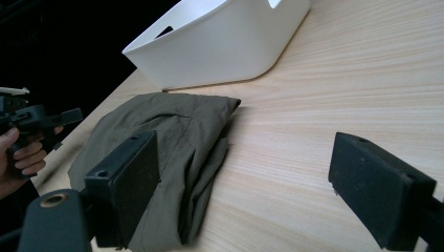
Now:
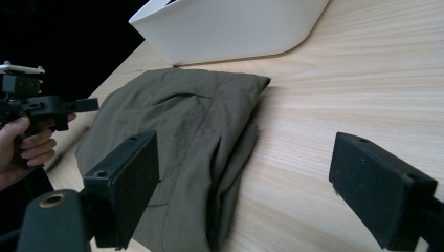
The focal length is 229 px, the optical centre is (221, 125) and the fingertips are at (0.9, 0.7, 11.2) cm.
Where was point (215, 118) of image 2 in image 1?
[192, 134]
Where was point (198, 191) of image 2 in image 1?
[173, 195]
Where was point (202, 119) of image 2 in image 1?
[181, 135]
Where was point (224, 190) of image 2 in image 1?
[197, 194]
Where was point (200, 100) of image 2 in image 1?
[180, 119]
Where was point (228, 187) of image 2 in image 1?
[201, 192]
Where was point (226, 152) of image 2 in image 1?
[199, 162]
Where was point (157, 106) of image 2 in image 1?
[143, 125]
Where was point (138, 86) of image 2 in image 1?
[128, 108]
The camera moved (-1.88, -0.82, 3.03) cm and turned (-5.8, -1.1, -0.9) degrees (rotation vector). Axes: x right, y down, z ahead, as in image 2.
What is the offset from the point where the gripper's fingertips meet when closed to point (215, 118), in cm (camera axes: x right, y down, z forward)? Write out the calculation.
Same point in image 1: (192, 134)
Lens distortion: small
With the camera's turn undone = (192, 134) rotated by (5.8, 1.1, 0.9) degrees = (196, 110)
Shift in x = 196 - 215 = -19 px
Pixels from centre = 196 - 221 = -25 px
Depth = (focal length * move right - pixels from centre * move ahead) / shift = (229 * (-1.88) - (-25) * 3.03) / (-19) = (-430.52 - (-75.75)) / (-19) = -354.77 / (-19) = 18.7 cm
Right of the camera = (x - centre x) * depth / focal length = (215 - 221) * 18.7 / 229 = -0.5 cm
Down from the camera = (y - centre y) * depth / focal length = (118 - 125) * 18.7 / 229 = -0.6 cm
Offset = (right, down, depth) - fingertips = (-0.5, -0.6, 18.7) - (0.9, 0.7, 11.2) = (-1.4, -1.3, 7.5) cm
Would the fingertips close on that exact spot? no
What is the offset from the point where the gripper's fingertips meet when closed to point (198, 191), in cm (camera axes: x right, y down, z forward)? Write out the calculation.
Same point in image 1: (173, 195)
Lens distortion: small
With the camera's turn undone = (173, 195) rotated by (5.8, 1.1, 0.9) degrees = (178, 169)
Shift in y = 169 - 191 = -22 px
Pixels from centre = 169 - 125 = 44 px
Depth = (focal length * move down - pixels from centre * move ahead) / shift = (229 * (-0.82) - 44 * 3.03) / (-22) = (-187.78 - 133.32) / (-22) = -321.1 / (-22) = 14.6 cm
Right of the camera = (x - centre x) * depth / focal length = (198 - 221) * 14.6 / 229 = -1.5 cm
Down from the camera = (y - centre y) * depth / focal length = (191 - 125) * 14.6 / 229 = 4.2 cm
Offset = (right, down, depth) - fingertips = (-1.5, 4.2, 14.6) - (0.9, 0.7, 11.2) = (-2.4, 3.5, 3.4) cm
Would the fingertips close on that exact spot? no
